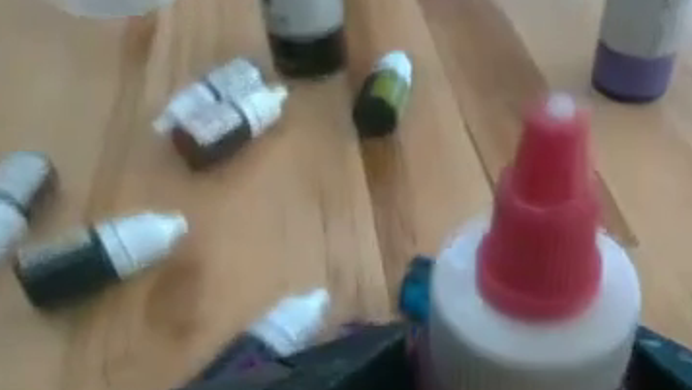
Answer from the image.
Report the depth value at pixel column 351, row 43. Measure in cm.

31.8 centimetres or so.

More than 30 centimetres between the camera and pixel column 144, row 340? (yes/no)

No

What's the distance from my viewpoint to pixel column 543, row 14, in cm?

Looks like 32.7 centimetres.

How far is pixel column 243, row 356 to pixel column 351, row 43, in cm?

Approximately 19.2 centimetres.

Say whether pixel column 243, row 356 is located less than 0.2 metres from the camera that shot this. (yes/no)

Yes

